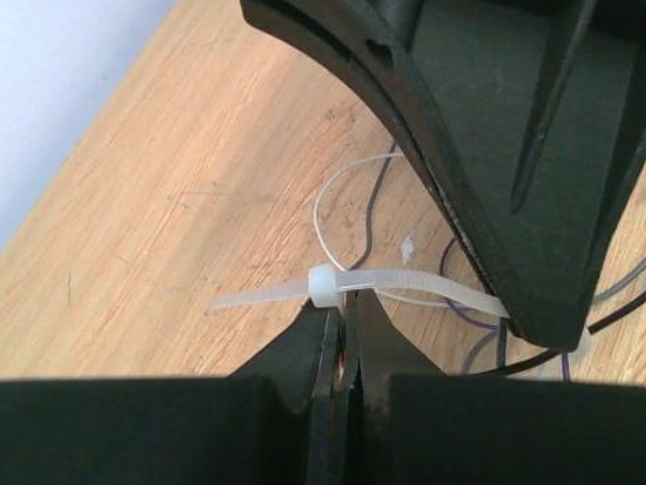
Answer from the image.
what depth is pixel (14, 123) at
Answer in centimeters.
Its depth is about 58.2 cm.
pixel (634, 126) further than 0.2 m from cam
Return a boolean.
False
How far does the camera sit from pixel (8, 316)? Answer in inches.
18.9 in from the camera.
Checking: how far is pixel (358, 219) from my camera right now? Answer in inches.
12.0 in or so.
